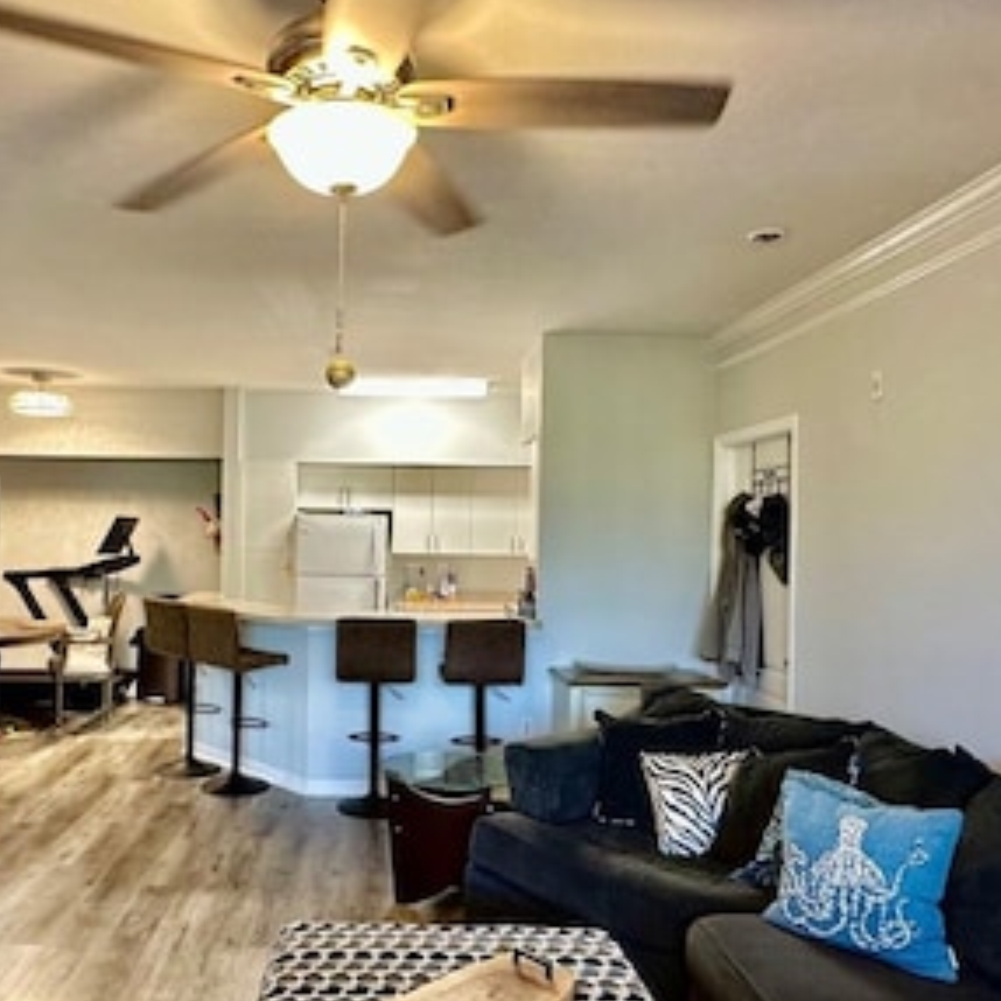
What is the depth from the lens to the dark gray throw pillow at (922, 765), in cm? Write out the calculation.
Edge pixels: (852, 750), (991, 781)
Real size across the view ≈ 40.4 cm
Size in the image = √((991 - 852)² + (781 - 750)²) = 142 px
Focal length ≈ 1010 px
Distance = focal length · real size / size in the image = 1010 · 40.4 / 142 = 287.4 cm
